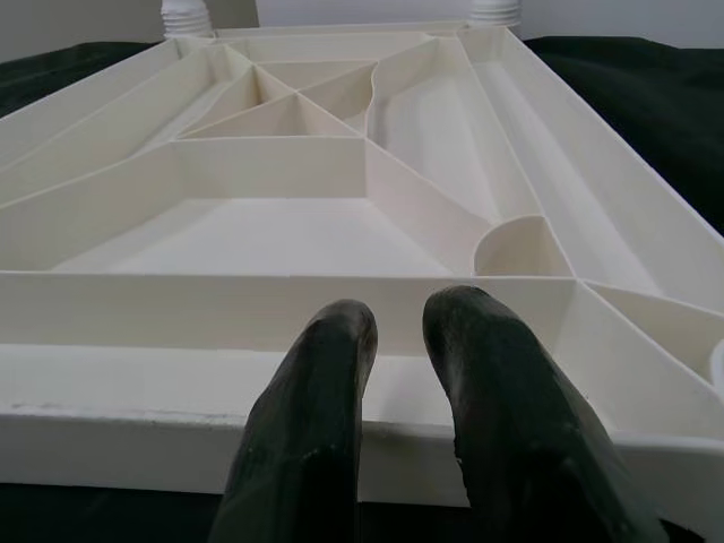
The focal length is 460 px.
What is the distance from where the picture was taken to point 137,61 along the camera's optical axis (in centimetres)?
33.0

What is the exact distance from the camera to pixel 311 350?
72 mm

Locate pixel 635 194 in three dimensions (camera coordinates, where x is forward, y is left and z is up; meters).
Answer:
(0.169, -0.102, 0.027)

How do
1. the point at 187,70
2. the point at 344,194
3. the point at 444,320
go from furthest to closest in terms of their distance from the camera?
the point at 187,70 > the point at 344,194 > the point at 444,320

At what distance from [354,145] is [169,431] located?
0.481 ft

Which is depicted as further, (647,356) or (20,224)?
(20,224)

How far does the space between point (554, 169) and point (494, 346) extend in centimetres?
17.5

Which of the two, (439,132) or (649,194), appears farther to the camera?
(439,132)

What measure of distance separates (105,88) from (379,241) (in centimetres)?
21.4

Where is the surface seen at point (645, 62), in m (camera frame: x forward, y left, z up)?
(0.400, -0.251, 0.180)

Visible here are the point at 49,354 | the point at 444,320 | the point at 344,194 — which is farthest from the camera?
the point at 344,194

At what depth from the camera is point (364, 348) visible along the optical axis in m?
0.08

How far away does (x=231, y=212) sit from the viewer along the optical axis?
21.7 cm

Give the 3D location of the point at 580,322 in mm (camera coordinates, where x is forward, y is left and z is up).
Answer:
(124, -60, -15)

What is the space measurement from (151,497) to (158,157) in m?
0.15

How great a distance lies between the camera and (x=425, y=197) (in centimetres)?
18.3

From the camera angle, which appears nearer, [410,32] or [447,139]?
[447,139]

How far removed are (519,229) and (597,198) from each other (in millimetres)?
63

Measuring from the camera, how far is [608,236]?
0.17 metres

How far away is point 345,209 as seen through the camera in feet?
0.70

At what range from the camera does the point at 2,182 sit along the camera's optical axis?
196 mm

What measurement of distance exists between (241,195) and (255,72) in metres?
0.16

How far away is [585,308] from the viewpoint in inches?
4.84
